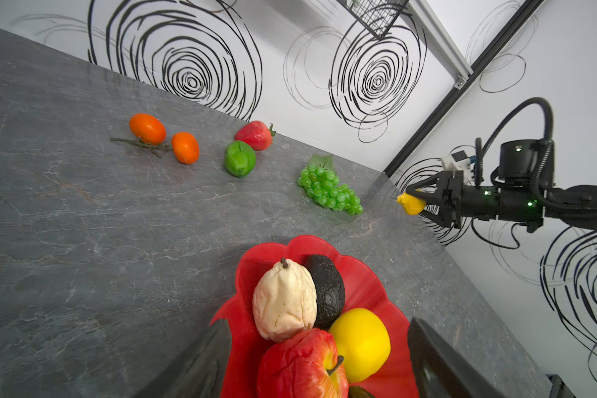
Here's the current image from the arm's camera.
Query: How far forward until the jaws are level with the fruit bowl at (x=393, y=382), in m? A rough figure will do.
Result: 0.08 metres
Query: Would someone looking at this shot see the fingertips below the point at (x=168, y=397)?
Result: No
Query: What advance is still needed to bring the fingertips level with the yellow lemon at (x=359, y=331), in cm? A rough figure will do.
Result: 9 centimetres
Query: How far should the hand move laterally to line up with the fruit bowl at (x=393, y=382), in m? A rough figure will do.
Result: Right: 0.09 metres
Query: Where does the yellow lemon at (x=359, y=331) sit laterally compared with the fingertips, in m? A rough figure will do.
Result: Right: 0.04 metres
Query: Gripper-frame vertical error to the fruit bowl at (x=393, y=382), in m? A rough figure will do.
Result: Down: 0.21 metres
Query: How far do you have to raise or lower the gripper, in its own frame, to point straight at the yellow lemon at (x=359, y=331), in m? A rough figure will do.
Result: Down: 0.13 metres
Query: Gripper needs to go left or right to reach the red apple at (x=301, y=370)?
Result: Left
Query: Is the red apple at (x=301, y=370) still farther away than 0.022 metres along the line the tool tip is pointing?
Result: Yes
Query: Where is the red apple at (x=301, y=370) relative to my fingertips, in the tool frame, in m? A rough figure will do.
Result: Left: 0.01 metres; down: 0.10 metres; forward: 0.04 metres
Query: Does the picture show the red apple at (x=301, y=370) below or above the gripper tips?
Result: Below
